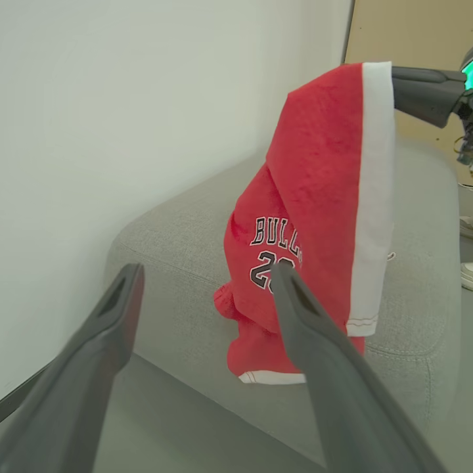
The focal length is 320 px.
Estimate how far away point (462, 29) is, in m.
1.16
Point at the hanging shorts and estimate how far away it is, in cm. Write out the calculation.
Position in the image: (313, 198)
Endpoints: (233, 209), (391, 235)
Span in the image = √((391 − 233)² + (235 − 209)²) = 160 px
Actual span ≈ 12.5 cm
Distance = focal length × actual span / span in the image = 320 × 12.5 / 160 = 25.0 cm
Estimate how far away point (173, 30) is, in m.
0.64
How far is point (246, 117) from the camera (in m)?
1.00
